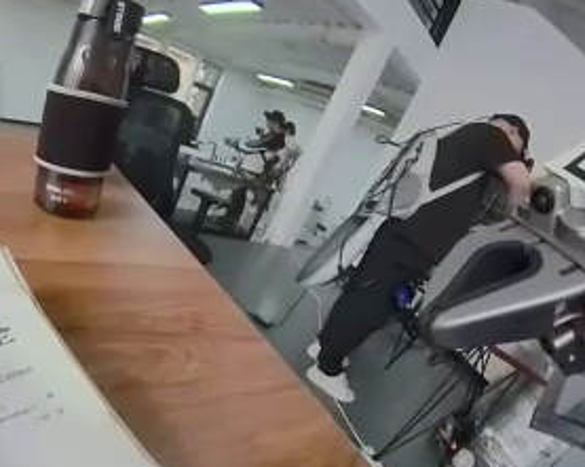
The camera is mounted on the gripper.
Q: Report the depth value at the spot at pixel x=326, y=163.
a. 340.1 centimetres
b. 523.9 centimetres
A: a. 340.1 centimetres
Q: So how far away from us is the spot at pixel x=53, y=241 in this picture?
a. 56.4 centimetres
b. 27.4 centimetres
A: b. 27.4 centimetres
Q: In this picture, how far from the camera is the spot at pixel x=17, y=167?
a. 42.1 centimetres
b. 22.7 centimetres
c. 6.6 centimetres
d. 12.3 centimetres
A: a. 42.1 centimetres
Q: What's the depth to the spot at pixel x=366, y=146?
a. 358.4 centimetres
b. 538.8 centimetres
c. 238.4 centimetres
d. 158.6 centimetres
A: b. 538.8 centimetres
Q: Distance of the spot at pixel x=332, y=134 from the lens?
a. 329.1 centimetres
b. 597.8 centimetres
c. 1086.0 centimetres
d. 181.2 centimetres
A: a. 329.1 centimetres
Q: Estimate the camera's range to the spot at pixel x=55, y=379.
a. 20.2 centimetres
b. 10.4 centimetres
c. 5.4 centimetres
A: b. 10.4 centimetres
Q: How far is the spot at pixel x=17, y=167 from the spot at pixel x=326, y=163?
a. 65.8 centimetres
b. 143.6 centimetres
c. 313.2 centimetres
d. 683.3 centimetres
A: c. 313.2 centimetres
